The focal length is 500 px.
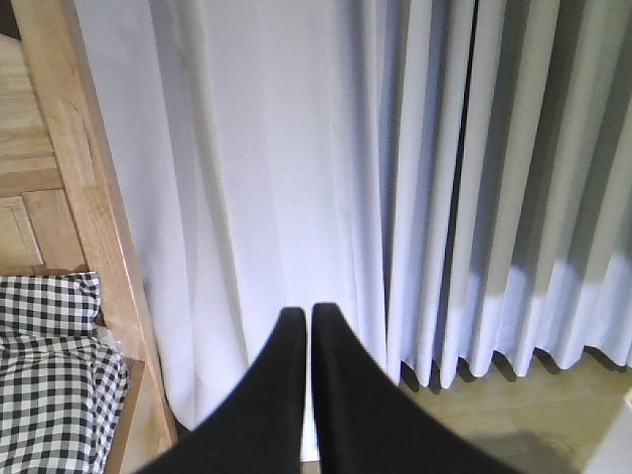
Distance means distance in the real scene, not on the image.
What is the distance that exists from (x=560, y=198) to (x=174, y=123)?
817 mm

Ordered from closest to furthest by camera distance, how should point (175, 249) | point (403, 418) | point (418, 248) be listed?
1. point (403, 418)
2. point (175, 249)
3. point (418, 248)

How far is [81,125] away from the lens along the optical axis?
27.33 inches

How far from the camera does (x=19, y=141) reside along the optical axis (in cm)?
69.9

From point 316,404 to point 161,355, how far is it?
910 mm

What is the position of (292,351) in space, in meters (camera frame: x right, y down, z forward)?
(-0.004, 0.021, 0.094)

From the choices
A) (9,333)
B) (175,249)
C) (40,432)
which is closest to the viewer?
(40,432)

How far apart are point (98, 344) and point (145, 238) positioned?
205 millimetres

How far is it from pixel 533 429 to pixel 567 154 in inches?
25.68

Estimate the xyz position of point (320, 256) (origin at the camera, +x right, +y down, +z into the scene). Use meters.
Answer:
(0.009, 0.036, 0.944)

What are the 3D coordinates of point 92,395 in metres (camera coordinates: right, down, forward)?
(-0.301, 0.212, 0.679)

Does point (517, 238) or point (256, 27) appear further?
point (517, 238)

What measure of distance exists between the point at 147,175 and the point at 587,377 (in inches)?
48.02

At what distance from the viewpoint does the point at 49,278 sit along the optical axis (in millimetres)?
783

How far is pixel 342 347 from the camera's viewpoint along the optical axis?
0.318 ft

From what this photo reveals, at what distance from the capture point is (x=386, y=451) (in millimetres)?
65

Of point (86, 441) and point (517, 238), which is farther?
point (517, 238)

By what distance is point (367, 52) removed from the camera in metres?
0.879

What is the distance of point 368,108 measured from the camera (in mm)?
927

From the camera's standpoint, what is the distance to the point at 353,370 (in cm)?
8.8

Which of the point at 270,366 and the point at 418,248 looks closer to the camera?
the point at 270,366

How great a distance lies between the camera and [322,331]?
4.07 inches

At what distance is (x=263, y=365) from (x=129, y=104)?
0.826m
